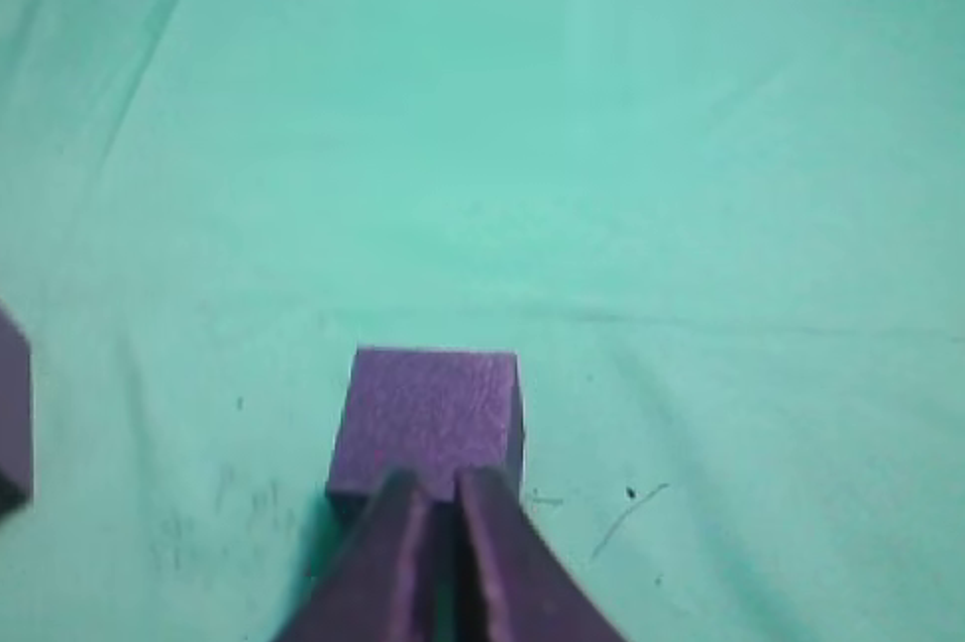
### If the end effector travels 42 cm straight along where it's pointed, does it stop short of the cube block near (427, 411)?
no

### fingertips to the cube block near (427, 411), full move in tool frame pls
right by 0.1 cm / down by 10.4 cm / forward by 16.8 cm

